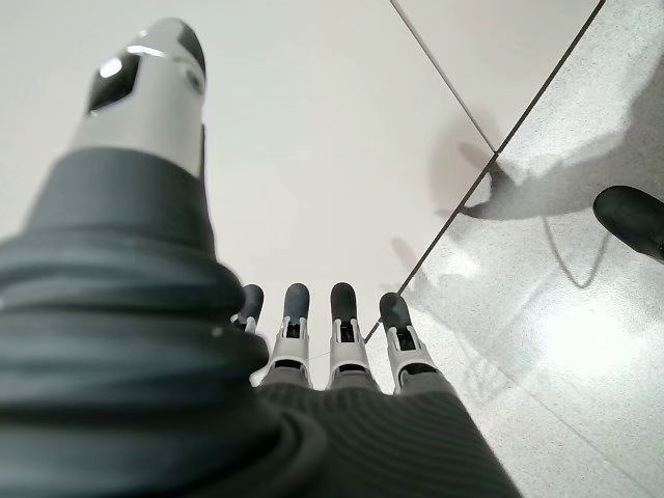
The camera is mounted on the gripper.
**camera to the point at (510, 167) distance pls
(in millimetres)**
Roughly 557 mm.

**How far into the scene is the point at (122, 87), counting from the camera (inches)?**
Roughly 2.4 in from the viewpoint.

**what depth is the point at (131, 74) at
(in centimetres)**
Approximately 6.4 cm.

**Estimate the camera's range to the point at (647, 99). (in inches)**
I'd estimate 17.4 in.

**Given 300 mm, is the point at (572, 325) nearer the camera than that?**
No

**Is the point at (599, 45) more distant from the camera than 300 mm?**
Yes

